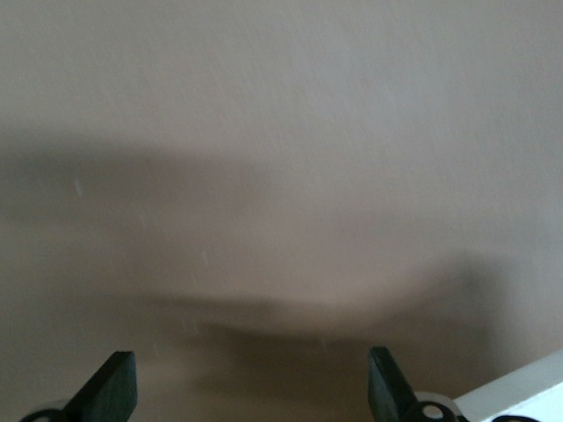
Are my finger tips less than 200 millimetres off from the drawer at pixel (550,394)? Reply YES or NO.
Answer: YES
